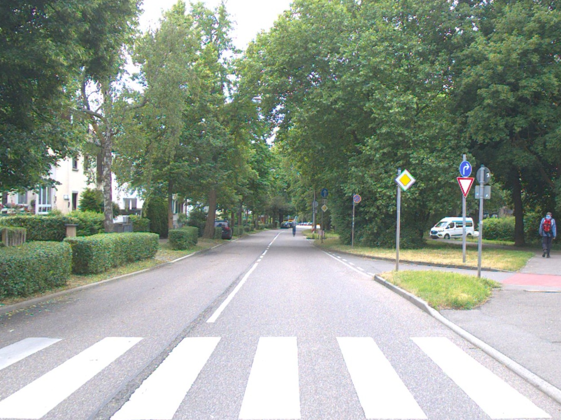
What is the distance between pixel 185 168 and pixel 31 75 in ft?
75.5

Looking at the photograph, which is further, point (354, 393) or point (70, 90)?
point (70, 90)

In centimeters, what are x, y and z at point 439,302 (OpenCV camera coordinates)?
(278, 155, 1243)

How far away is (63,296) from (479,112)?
25676mm

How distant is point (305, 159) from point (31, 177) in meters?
40.5

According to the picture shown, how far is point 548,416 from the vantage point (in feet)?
19.1

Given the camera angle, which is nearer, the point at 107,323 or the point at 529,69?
the point at 107,323

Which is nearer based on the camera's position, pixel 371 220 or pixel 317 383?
pixel 317 383

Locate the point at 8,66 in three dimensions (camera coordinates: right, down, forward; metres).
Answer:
(-4.94, -2.49, 13.62)

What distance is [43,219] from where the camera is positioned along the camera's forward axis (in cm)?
3601

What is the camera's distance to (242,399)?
6.40 m

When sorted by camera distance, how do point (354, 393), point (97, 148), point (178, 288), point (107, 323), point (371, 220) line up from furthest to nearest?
point (371, 220) → point (97, 148) → point (178, 288) → point (107, 323) → point (354, 393)

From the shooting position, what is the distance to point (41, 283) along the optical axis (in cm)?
1455

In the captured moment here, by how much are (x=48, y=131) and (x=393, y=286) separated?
8110mm

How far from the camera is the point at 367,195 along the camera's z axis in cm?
4102

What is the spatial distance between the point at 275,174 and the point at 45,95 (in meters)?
64.8

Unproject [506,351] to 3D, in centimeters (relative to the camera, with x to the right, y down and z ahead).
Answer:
(270, 162, 843)

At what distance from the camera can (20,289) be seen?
528 inches

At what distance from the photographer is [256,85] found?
43.5m

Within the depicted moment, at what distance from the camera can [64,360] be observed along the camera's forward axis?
317 inches

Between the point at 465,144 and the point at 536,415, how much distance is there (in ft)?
108

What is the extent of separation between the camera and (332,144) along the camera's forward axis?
51.5 meters

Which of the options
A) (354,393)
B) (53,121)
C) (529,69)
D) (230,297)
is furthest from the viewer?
(529,69)
